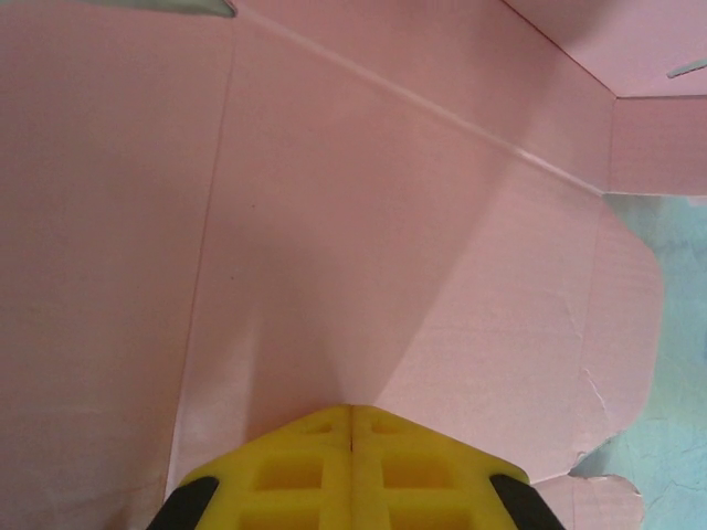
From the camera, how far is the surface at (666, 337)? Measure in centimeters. approx. 20.2 centimeters
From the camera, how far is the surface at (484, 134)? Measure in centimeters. approx. 11.6 centimeters
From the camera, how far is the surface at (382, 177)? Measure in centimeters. approx. 9.7 centimeters
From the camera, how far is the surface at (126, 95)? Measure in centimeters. approx. 6.8 centimeters
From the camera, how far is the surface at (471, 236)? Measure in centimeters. approx. 11.6 centimeters
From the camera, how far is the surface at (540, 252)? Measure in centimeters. approx. 13.5 centimeters
